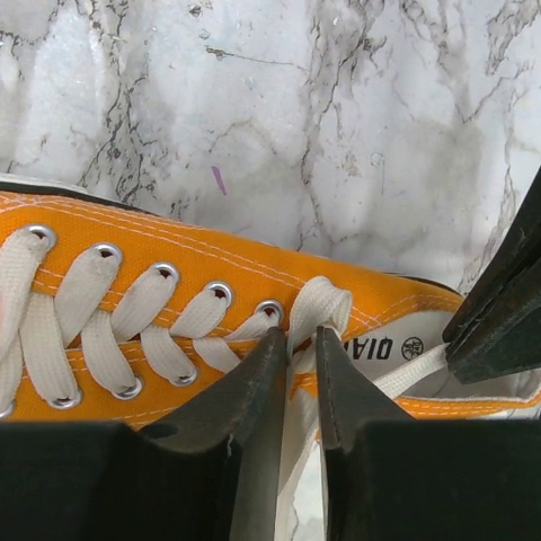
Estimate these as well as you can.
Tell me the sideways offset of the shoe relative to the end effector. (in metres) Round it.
0.07 metres to the left
